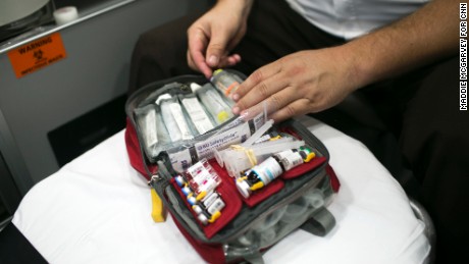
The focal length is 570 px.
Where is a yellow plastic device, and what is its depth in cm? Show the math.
Location: (157, 208)
Opposite edges: (152, 188), (161, 221)
Apparent span = sqrt((161 - 152)^2 + (221 - 188)^2) = 34 px
True span: about 4.8 cm
Depth = focal length * true span / apparent span = 570 * 4.8 / 34 = 80.5 cm
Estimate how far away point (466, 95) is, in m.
0.80
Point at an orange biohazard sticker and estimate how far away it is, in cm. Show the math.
Location: (37, 54)
Opposite edges: (12, 65), (62, 43)
Apparent span = sqrt((62 - 12)^2 + (65 - 43)^2) = 55 px
True span: about 9.9 cm
Depth = focal length * true span / apparent span = 570 * 9.9 / 55 = 102.6 cm
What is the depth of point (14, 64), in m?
1.00
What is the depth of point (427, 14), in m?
0.87
